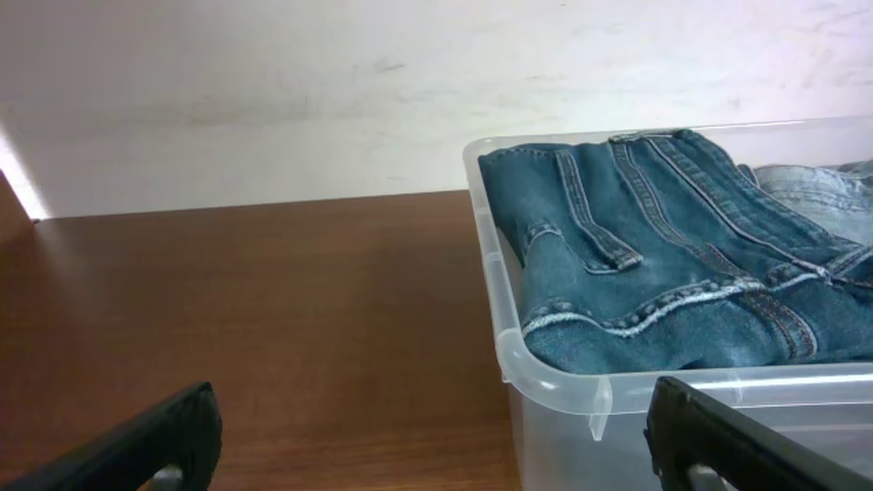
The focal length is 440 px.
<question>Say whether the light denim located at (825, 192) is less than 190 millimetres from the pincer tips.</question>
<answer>No.</answer>
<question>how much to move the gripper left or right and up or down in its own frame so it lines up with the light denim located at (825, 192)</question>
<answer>Right 279 millimetres, then down 32 millimetres.</answer>
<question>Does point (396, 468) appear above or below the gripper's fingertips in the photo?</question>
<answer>Below.</answer>
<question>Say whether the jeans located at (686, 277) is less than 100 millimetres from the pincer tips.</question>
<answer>No.</answer>
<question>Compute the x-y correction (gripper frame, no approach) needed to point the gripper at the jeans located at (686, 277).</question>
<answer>Right 119 millimetres, then down 34 millimetres.</answer>
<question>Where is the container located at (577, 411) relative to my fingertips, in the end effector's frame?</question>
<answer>Right 47 millimetres, then down 41 millimetres, then forward 36 millimetres.</answer>
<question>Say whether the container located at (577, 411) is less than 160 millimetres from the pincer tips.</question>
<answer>Yes.</answer>
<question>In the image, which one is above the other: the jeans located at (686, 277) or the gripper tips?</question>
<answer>The jeans located at (686, 277).</answer>
